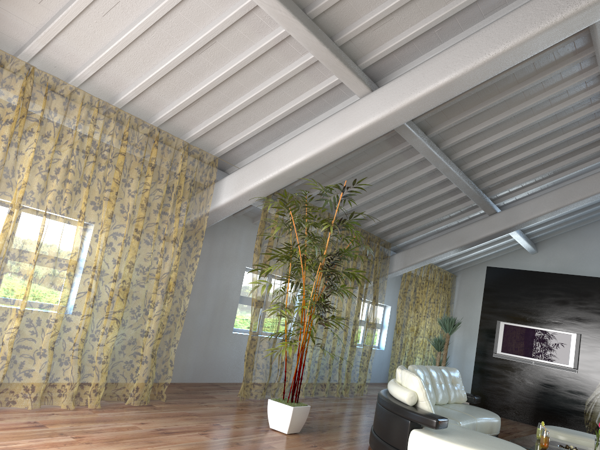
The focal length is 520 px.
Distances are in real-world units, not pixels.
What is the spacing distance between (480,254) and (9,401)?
9314 mm

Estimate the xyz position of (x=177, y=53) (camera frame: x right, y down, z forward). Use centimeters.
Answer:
(-100, -140, 425)

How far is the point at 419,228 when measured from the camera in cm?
899

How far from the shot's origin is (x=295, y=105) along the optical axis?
16.8 feet

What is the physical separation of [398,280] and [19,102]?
1281 centimetres

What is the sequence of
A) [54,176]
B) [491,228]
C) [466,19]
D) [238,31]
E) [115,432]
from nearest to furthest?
[115,432]
[238,31]
[466,19]
[491,228]
[54,176]

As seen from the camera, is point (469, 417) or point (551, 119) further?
point (551, 119)

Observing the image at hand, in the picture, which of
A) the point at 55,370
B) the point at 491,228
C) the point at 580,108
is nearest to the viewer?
the point at 580,108

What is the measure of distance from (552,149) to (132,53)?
5.74 m

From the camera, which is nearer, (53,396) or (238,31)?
(238,31)

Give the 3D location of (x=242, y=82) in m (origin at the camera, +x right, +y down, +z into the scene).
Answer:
(-0.53, -1.31, 4.79)

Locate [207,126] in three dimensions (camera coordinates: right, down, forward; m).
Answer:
(-0.92, -0.98, 5.17)

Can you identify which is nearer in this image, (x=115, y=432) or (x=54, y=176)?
(x=115, y=432)

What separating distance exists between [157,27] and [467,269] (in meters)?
9.35

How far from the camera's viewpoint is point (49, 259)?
9.68 m

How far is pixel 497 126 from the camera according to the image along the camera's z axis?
21.0 ft

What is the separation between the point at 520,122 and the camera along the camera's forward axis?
253 inches

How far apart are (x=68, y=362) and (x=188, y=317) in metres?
3.53

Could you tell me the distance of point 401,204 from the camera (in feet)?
26.1

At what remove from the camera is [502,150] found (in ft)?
22.6

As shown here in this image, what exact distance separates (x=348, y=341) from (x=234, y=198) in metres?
7.29

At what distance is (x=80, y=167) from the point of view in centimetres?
1010

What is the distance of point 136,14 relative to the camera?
389cm
